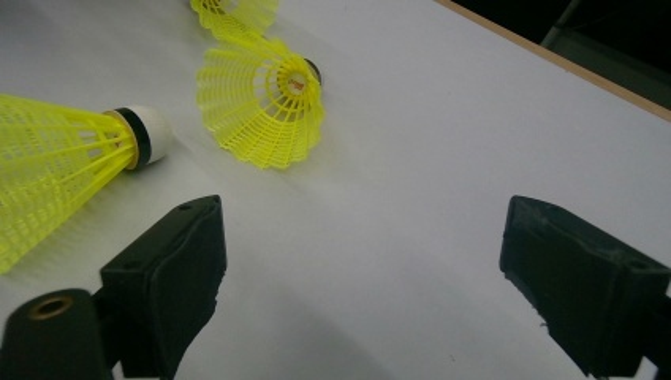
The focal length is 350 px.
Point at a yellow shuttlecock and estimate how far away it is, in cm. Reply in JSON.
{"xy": [260, 83], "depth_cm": 19.7}
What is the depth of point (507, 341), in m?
0.143
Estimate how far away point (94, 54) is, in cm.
20.8
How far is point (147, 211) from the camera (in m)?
0.146
